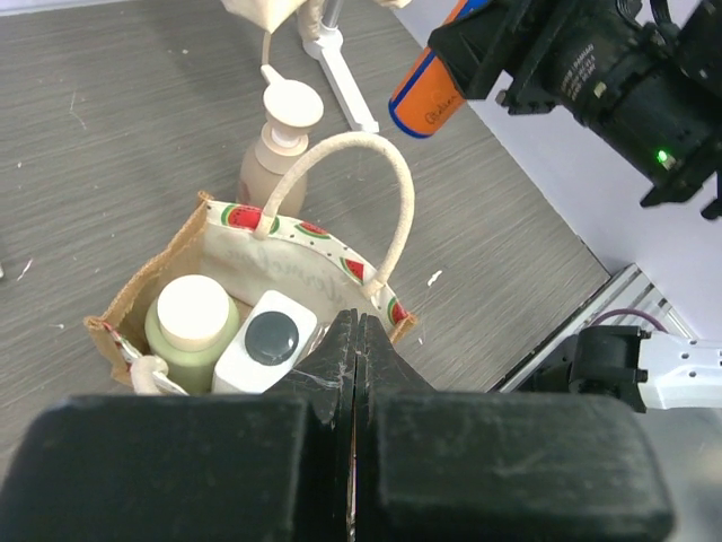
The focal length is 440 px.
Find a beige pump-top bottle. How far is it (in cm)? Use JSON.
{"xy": [295, 106], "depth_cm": 34.9}
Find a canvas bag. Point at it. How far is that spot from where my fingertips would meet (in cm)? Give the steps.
Where the fingertips would meet: pixel (354, 322), depth ≈ 14.9 cm
Canvas bag: pixel (256, 251), depth ≈ 40.3 cm
Forward = object depth − fingertip depth = 40.3 − 14.9 = 25.4 cm
Right of the fingertips ≈ -9.3 cm
Down from the fingertips ≈ -3.6 cm
Distance = √(forward² + right² + down²) = √(25.4² + (-9.3)² + (-3.6)²) = 27.3 cm
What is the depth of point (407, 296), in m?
0.55
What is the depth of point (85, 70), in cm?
53.5
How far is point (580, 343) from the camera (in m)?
0.47
